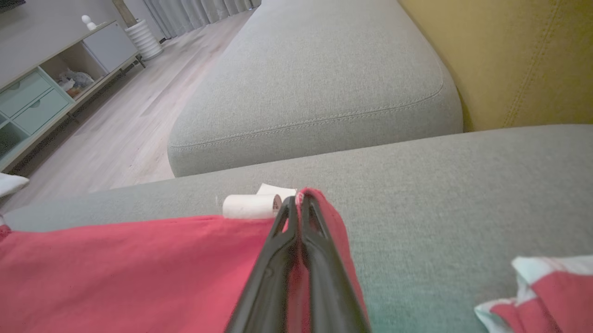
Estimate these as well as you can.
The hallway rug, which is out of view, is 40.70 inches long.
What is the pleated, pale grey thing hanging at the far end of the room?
It is a curtain.
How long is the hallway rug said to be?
The hallway rug is 40.70 inches long.
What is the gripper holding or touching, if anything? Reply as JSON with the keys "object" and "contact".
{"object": "red cloth", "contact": true}
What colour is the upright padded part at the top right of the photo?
It is mustard yellow.
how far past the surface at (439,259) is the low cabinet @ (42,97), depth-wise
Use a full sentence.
Relative to the camera, the low cabinet @ (42,97) is deeper than the surface at (439,259) by 1.406 meters.
